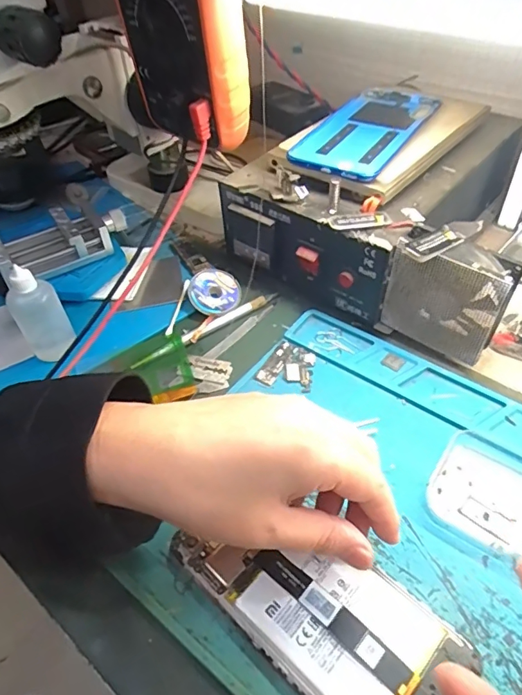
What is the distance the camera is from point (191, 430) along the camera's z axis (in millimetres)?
214

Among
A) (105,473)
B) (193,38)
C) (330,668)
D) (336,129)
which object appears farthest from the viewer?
(336,129)

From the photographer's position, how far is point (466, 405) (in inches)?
13.47

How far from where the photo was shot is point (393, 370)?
36.4 centimetres

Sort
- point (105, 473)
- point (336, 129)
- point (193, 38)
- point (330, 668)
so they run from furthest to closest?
point (336, 129) → point (193, 38) → point (330, 668) → point (105, 473)

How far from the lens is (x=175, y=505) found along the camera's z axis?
0.203m

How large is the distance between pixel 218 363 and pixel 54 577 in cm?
18.2

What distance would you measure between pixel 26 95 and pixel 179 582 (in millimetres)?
351

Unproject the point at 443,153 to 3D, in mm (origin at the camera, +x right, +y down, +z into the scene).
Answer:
(154, -164, 405)

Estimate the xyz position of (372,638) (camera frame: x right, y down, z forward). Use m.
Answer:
(0.055, 0.143, 0.236)

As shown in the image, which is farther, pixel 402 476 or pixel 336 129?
pixel 336 129

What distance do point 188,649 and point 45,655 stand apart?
88.5 cm

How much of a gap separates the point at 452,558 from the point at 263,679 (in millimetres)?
120

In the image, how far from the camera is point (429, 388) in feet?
1.156

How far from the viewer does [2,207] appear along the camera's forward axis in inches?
21.20

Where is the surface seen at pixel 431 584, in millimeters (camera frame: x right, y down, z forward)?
(93, 129, 262)

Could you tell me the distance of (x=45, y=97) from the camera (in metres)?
0.371

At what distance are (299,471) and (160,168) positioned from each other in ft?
1.359

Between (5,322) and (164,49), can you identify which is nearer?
(164,49)

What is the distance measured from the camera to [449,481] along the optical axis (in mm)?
298

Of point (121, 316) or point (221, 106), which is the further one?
point (121, 316)

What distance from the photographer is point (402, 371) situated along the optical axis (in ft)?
1.190

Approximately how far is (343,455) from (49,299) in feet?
0.855
